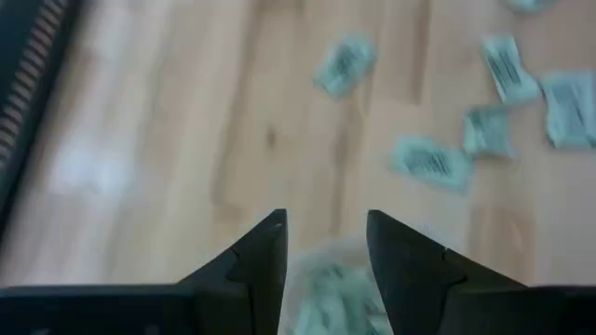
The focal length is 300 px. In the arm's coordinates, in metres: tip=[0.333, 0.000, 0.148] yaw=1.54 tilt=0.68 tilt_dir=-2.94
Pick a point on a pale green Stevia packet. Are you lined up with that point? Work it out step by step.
Pale green Stevia packet: at (516, 84)
Spot straight below the gripper: (347, 246)
Gap right in the picture ≈ 0.140 m
Gap up in the picture ≈ 0.121 m
Picture right, in the arm's axes = (cos(yaw), sin(yaw)) = (cos(1.54), sin(1.54)) = (0.031, 1.000)
Picture up, in the arm's axes = (-sin(yaw), cos(yaw)) = (-1.000, 0.031)
Move = gap right × picture right + gap up × picture up = 0.140 × (0.031, 1.000) + 0.121 × (-1.000, 0.031) = (-0.117, 0.144) m
New position = tip + move = (0.333, 0.000) + (-0.117, 0.144) = (0.216, 0.144) m
Length of the move = √((-0.117)² + 0.144²) = 0.186 m
Lined up (within 0.02 m)? 0.186 ≥ 0.02, so no
